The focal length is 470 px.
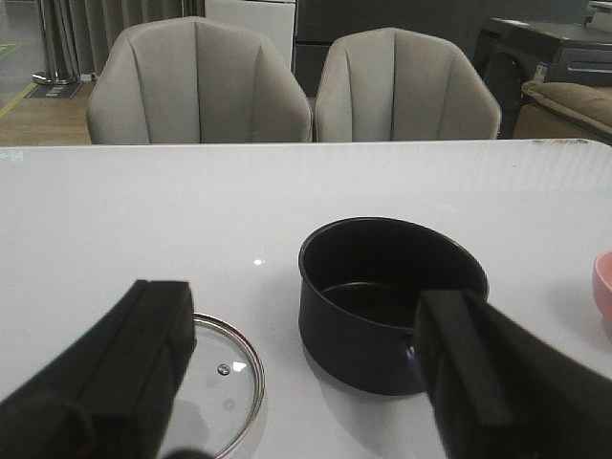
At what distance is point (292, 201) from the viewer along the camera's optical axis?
707 millimetres

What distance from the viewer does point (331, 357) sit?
1.331 feet

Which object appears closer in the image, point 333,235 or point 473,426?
point 473,426

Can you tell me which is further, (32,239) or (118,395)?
(32,239)

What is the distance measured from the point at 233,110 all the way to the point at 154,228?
570 millimetres

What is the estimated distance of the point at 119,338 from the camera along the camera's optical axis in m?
0.087

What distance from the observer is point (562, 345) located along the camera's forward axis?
47.6 centimetres

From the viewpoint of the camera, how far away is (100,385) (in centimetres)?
7.6

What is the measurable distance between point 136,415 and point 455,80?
1.244 metres

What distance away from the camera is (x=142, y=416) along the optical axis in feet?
0.253

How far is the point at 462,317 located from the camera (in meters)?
0.099

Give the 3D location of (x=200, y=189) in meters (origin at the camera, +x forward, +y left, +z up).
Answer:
(0.718, 0.163, 0.028)

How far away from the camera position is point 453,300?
10.4 centimetres

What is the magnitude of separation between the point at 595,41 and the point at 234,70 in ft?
4.989

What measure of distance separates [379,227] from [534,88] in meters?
1.637

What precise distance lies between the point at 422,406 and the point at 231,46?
92.4 centimetres

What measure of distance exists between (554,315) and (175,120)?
87.7 centimetres

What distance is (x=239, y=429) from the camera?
376 mm

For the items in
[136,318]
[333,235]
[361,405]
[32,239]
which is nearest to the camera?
[136,318]

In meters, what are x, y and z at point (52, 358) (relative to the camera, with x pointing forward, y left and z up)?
(0.422, 0.227, -0.133)

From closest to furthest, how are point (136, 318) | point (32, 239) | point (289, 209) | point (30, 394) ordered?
point (30, 394) → point (136, 318) → point (32, 239) → point (289, 209)

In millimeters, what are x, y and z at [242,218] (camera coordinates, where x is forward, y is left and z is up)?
(652, 90, -14)

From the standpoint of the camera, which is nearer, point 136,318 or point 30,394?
point 30,394
